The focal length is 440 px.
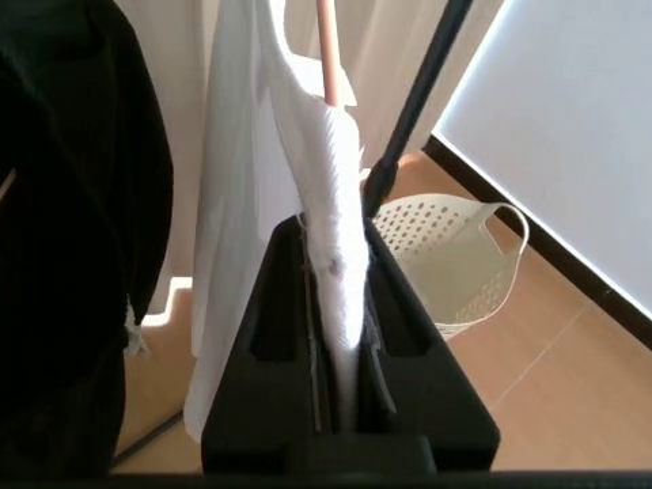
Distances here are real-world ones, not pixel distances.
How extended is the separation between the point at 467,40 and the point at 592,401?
3.525 ft

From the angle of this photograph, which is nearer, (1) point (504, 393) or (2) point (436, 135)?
(1) point (504, 393)

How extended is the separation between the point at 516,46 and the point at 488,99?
7.02 inches

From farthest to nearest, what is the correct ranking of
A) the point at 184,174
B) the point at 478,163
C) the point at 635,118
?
the point at 478,163 → the point at 635,118 → the point at 184,174

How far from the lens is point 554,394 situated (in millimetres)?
1283

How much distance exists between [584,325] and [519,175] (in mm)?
502

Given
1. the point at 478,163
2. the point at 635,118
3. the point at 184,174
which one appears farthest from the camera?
the point at 478,163

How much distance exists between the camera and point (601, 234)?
135.0 centimetres

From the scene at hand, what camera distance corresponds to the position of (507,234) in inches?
61.70

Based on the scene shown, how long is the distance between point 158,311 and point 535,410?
42.08 inches

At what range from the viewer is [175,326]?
1178 mm

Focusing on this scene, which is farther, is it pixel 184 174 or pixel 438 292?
pixel 438 292

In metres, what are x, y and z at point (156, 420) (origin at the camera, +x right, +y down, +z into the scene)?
(-0.415, 0.431, 1.048)

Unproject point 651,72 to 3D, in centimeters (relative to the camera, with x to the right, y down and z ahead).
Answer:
(75.0, -39.9, 108.5)

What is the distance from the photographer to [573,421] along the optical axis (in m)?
1.248

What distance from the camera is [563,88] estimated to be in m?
1.249

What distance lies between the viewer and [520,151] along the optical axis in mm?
1424

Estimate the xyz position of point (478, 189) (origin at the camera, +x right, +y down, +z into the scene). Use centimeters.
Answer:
(53.2, -19.4, 160.6)

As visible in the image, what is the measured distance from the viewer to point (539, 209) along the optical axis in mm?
1467

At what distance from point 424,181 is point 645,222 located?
0.654 m

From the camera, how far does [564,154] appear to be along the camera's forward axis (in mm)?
1324

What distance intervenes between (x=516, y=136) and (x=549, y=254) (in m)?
0.404
